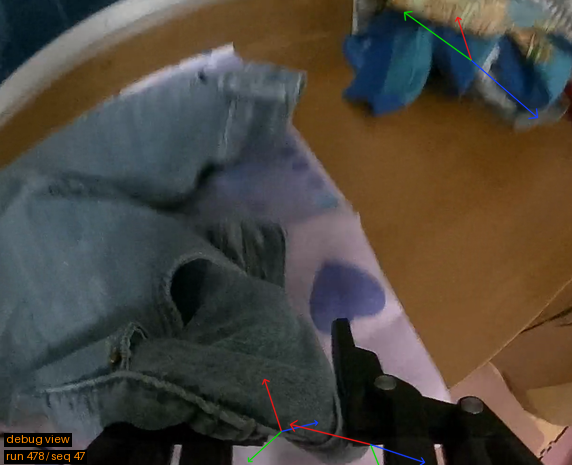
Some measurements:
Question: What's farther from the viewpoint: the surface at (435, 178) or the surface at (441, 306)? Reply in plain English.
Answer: Given the surface at (435, 178) and the surface at (441, 306), the farther one from the lens is the surface at (435, 178).

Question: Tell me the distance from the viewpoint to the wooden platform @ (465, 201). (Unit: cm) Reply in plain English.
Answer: Relative to the camera, the wooden platform @ (465, 201) sits at a depth of 20.8 cm.

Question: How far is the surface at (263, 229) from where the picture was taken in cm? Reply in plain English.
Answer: From where the picture was taken, the surface at (263, 229) is about 17.9 cm away.

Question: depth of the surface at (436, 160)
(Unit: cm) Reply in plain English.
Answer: The distance from the camera to the surface at (436, 160) is 23.3 cm.

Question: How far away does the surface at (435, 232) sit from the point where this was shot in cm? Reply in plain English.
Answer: The camera sees the surface at (435, 232) at a depth of 19.4 cm.

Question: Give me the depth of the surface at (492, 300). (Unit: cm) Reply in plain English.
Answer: From the viewpoint of this photo, the surface at (492, 300) is 16.4 cm away.

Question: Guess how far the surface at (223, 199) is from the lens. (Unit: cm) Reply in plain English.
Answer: The camera is separated from the surface at (223, 199) by 20.4 cm.

